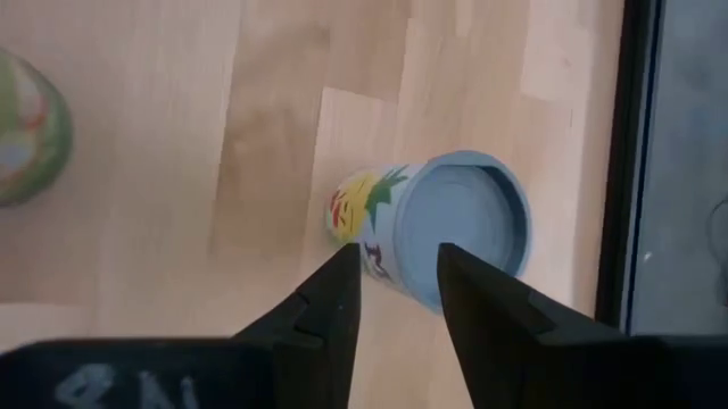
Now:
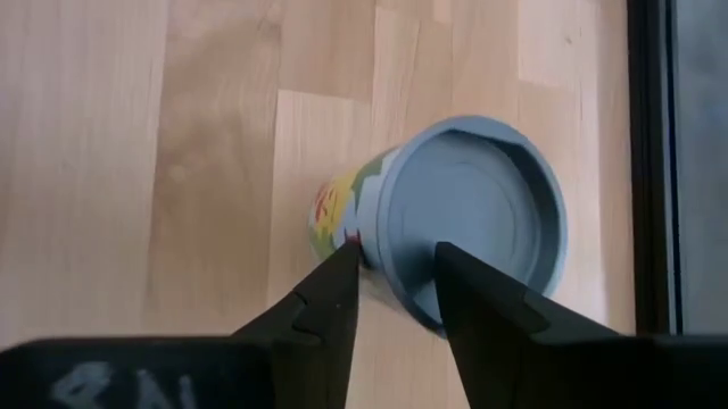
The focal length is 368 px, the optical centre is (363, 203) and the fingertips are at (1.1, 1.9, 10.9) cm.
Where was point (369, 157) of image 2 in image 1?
[386, 162]
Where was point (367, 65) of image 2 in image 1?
[397, 70]
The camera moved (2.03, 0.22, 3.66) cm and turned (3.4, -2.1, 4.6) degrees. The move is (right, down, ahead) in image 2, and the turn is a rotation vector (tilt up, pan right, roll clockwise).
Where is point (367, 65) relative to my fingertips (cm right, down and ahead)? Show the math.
In image 1: (397, 70)
Lens distortion: small
Without the rotation = (397, 70) rotated by (-3.4, 2.1, -4.6) degrees = (400, 91)
Disparity in x = 400 - 367 = 33 px
Pixels from centre = 400 - 363 = 37 px
Depth = (focal length * move right - pixels from centre * move ahead) / disparity = (368 * 2.03 - 37 * 3.66) / 33 = (747.04 - 135.42) / 33 = 611.62 / 33 = 18.5 cm
Right of the camera = (x - centre x) * depth / focal length = (367 - 363) * 18.5 / 368 = 0.2 cm
Down from the camera = (y - centre y) * depth / focal length = (65 - 203) * 18.5 / 368 = -6.9 cm
Offset = (right, down, depth) - fingertips = (0.2, -6.9, 18.5) - (1.1, 1.9, 10.9) = (-0.9, -8.8, 7.6) cm
Between the fingers? no
